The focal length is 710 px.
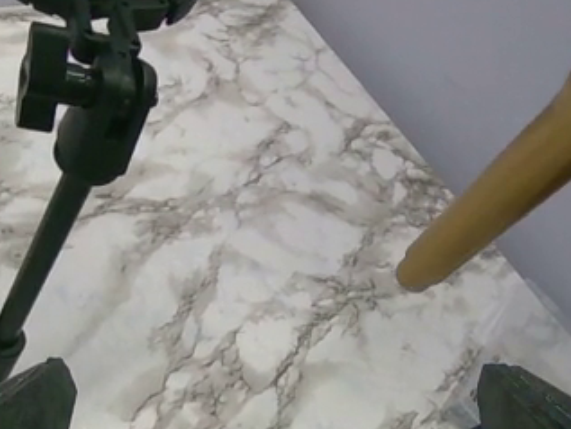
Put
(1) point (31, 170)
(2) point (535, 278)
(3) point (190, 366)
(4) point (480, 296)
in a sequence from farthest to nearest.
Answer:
1. (2) point (535, 278)
2. (4) point (480, 296)
3. (1) point (31, 170)
4. (3) point (190, 366)

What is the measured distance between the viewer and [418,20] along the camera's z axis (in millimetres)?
871

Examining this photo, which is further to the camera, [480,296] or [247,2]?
[247,2]

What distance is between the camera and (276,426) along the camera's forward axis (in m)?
0.526

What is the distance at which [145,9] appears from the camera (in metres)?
0.222

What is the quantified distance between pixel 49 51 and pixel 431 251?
268mm

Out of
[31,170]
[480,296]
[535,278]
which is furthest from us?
[535,278]

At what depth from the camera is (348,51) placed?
92.6 centimetres

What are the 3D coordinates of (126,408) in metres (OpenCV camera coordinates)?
(-0.108, 0.132, 0.474)

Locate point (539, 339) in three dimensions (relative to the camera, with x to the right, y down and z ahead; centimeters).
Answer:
(28.6, 14.1, 77.4)

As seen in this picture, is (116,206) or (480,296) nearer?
(116,206)

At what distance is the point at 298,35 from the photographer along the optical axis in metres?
0.894

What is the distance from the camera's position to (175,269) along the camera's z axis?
0.570 metres

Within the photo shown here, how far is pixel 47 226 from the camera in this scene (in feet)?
0.781

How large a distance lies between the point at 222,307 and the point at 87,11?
0.388 m

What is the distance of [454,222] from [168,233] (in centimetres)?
28.0

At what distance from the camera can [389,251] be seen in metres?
0.729

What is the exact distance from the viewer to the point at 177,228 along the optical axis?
1.964ft

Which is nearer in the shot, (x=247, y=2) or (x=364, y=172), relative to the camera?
(x=364, y=172)

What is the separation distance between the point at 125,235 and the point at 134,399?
14.1 centimetres

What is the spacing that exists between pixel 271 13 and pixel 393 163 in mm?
239

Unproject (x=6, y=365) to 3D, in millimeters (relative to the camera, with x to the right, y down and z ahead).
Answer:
(-119, 64, 299)

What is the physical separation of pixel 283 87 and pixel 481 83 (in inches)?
9.25
